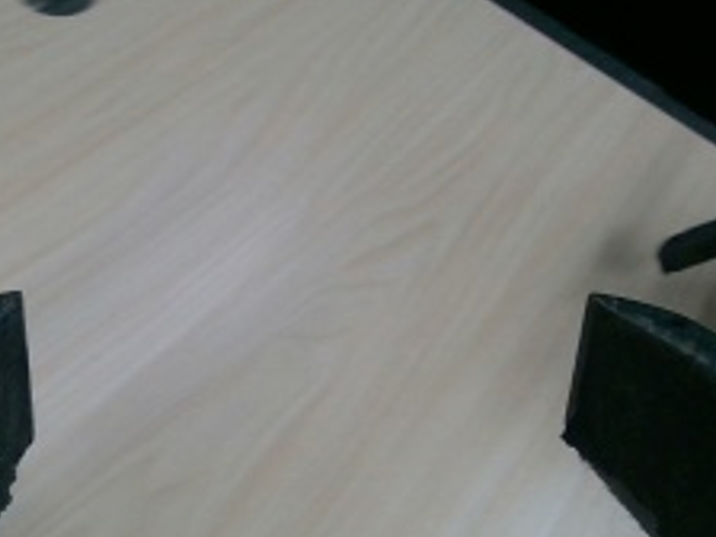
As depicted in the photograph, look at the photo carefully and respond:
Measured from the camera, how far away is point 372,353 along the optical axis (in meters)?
0.35

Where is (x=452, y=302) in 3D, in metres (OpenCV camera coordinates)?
(0.048, 0.018, 0.383)

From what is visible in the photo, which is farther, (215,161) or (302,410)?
(215,161)

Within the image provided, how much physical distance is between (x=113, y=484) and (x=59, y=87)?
232mm

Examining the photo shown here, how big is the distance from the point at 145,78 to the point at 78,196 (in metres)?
0.10

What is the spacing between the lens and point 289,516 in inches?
11.45

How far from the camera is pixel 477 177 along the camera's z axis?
0.44 m

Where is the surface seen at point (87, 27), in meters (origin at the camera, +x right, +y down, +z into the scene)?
(-0.167, -0.150, 0.412)

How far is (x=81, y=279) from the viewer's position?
0.32 metres

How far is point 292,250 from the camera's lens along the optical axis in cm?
36.9

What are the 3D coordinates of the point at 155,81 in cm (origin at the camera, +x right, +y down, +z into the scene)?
(-12.2, -11.3, 40.5)

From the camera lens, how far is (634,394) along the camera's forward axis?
0.09 m

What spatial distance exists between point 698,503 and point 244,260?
0.959 ft

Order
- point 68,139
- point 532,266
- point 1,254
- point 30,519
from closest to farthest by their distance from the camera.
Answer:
point 30,519, point 1,254, point 68,139, point 532,266

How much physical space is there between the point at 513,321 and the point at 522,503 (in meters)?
0.10

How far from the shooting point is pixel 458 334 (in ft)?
1.22

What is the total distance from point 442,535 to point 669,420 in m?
0.24

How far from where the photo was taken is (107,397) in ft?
0.96

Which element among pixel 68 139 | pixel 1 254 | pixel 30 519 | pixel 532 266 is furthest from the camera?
pixel 532 266

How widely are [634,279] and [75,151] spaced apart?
0.33 meters

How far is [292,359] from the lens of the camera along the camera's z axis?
1.090 ft

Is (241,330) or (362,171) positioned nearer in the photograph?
(241,330)

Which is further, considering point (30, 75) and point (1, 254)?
point (30, 75)
